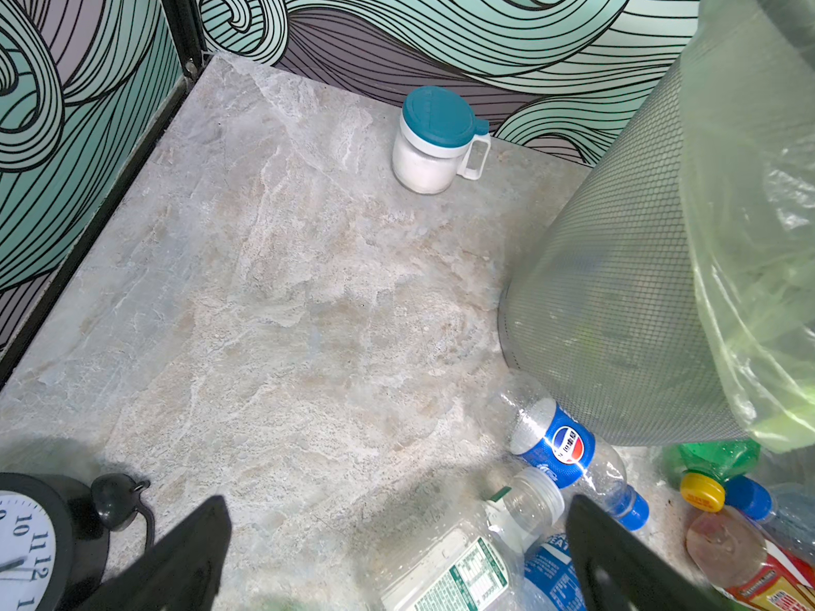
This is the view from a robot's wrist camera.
Would the white jar need a longer hook than the alarm clock to pull it in to the camera?
yes

Suppose scene points in front of the lens get negative z values. Which object's z is the maximum of the two, the white jar or the alarm clock?
the alarm clock

From which side of the photo should a sideways-moving cover start so that the alarm clock stays visible longer than the white jar, left or right?
right

If the items were numbered upward starting from the bottom of the picture, which of the white jar or the blue-labelled bottle at (521, 415) gets the larger number?
the white jar

A gripper sweeps horizontally across the image from the left edge to the right edge. Which does it pass first, the alarm clock or the blue-labelled bottle at (521, 415)?
the alarm clock

Rotating the picture 90 degrees counterclockwise, which would sit farther right, the blue-labelled bottle at (521, 415) or the white jar?
the blue-labelled bottle

